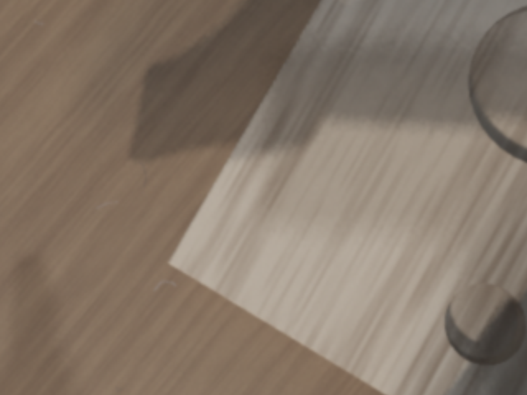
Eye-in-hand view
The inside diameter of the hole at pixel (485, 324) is 0.019 m.
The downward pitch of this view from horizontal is 87 degrees.
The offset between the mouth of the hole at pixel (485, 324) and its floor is 0.006 m.
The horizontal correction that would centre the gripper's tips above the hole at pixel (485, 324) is 0.061 m.
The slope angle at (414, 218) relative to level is 0 degrees.
